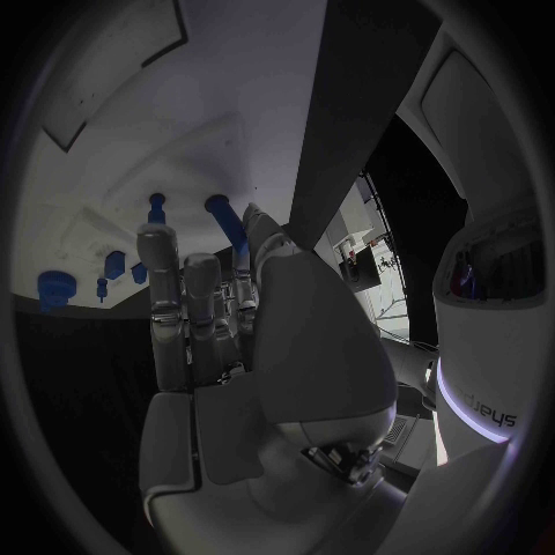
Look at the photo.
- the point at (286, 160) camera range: 123 mm
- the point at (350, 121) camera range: 100 mm
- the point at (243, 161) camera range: 102 mm
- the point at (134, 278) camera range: 139 mm
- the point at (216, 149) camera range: 84 mm
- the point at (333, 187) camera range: 192 mm
